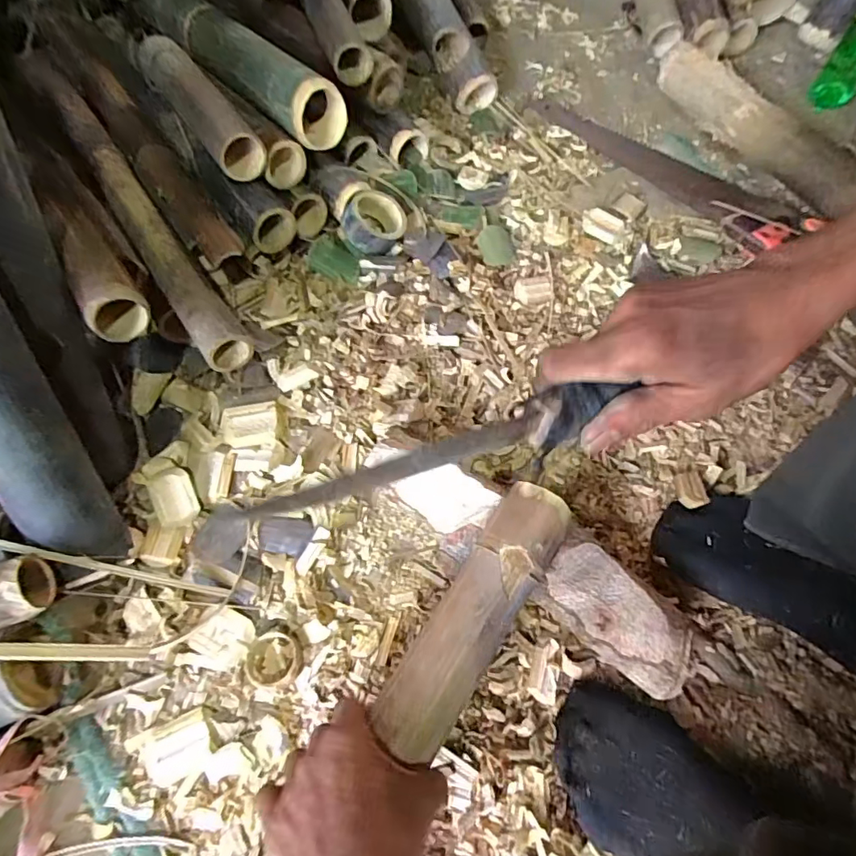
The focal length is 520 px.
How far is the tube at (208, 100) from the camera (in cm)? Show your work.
Edge pixels: (143, 37), (259, 176)
Real size ~ 21.9 cm
Size in the image = sqrt((259 - 143)**2 + (176 - 37)**2) = 181 px
Depth = focal length * real size / size in the image = 520 * 21.9 / 181 = 62.9 cm
